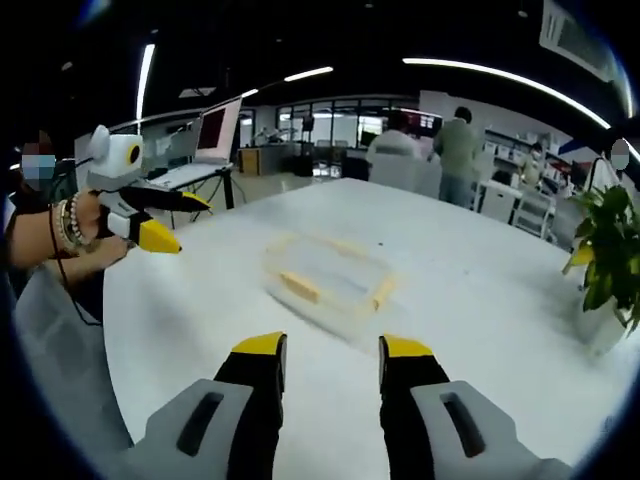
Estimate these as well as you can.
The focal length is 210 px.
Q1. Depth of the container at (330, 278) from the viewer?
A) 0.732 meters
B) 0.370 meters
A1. B

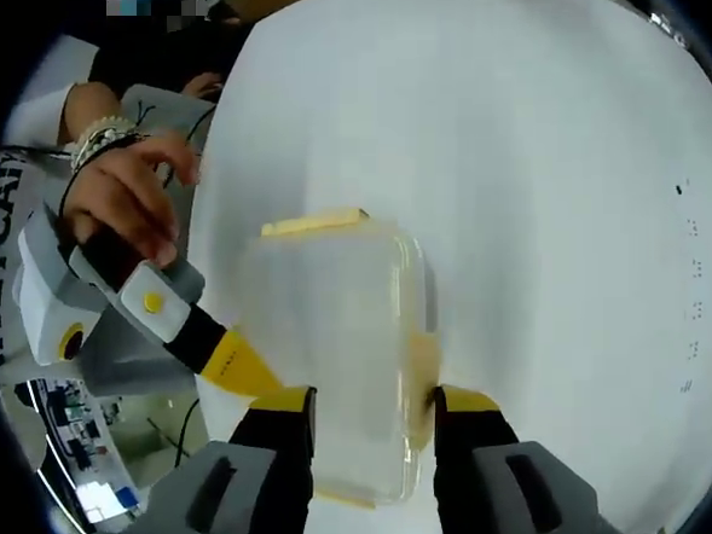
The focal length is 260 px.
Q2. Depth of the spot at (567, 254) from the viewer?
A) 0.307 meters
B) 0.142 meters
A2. B

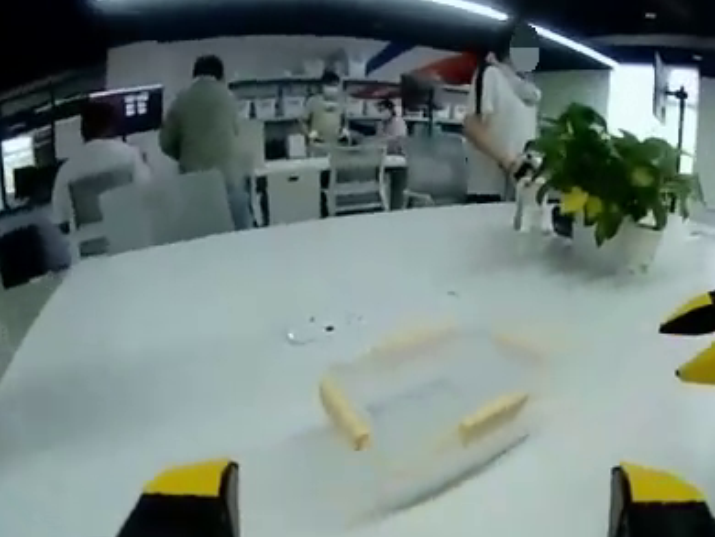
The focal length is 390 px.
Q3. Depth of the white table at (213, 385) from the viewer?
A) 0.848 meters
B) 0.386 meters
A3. B

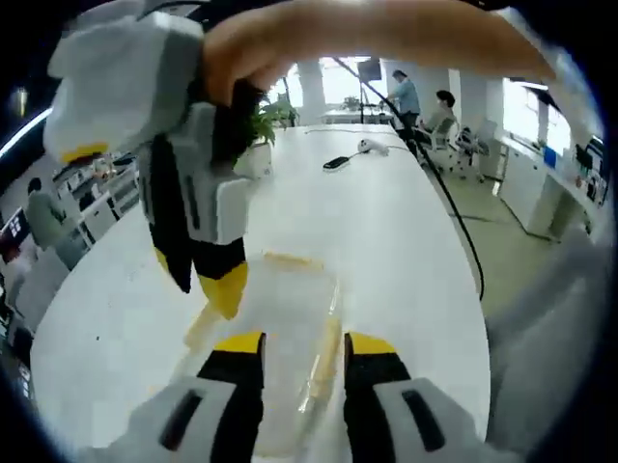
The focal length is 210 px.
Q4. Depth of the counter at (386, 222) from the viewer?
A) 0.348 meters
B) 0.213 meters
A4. A

